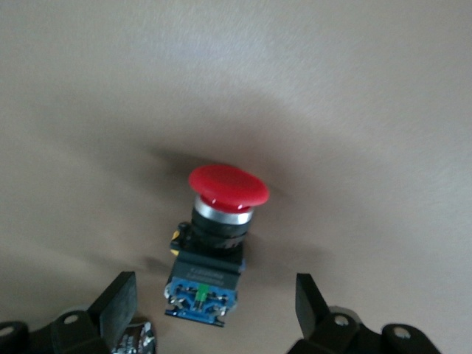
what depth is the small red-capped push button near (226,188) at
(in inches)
5.3 inches
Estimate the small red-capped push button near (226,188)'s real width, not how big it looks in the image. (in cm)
3.7 centimeters
